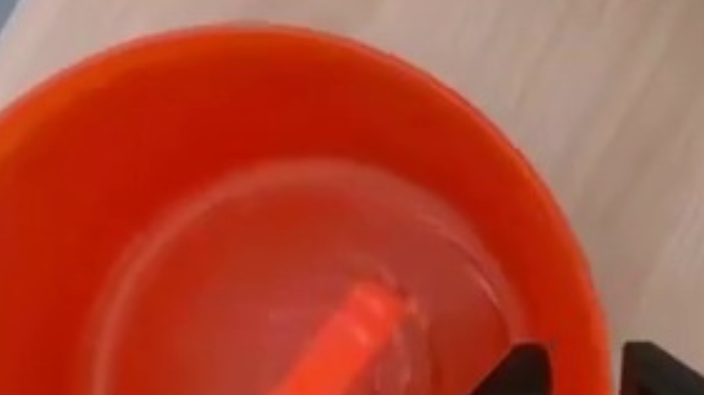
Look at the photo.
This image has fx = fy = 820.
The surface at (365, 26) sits 20 centimetres from the camera.
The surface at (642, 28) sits 18 centimetres from the camera.
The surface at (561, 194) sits 18 centimetres from the camera.
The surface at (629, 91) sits 18 centimetres from the camera.
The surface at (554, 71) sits 19 centimetres from the camera.
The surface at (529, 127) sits 18 centimetres from the camera.
